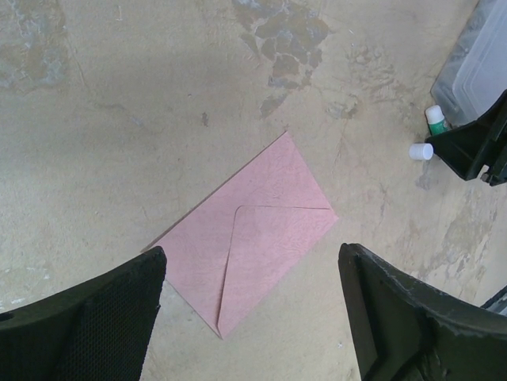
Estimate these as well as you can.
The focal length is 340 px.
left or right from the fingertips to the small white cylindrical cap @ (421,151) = right
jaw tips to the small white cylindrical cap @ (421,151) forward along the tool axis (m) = 0.226
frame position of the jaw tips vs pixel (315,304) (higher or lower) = higher
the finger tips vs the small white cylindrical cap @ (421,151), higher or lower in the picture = lower
